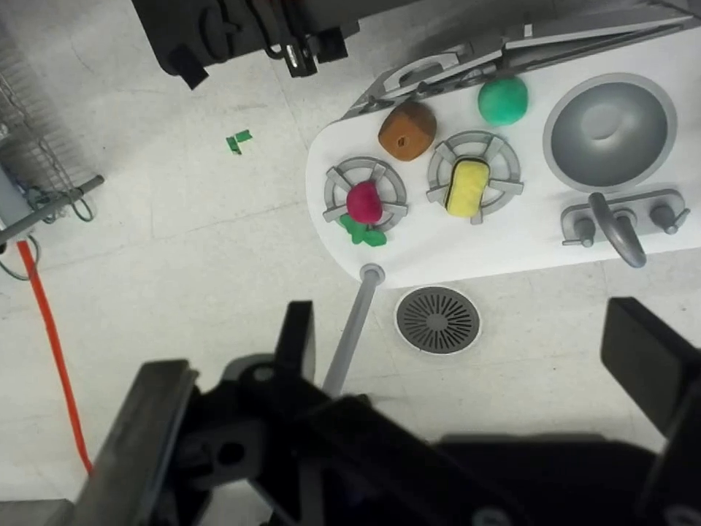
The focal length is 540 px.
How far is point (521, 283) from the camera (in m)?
1.460
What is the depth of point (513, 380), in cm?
163.1
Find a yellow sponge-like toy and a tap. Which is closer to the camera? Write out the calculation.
Yellow sponge-like toy: pixel (466, 188), depth ≈ 75.8 cm
Tap: pixel (618, 230), depth ≈ 62.0 cm
Comparison: 62.0 < 75.8
Closer to the camera: tap
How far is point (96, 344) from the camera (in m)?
1.944
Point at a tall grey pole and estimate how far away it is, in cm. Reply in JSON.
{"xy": [353, 328], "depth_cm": 83.6}
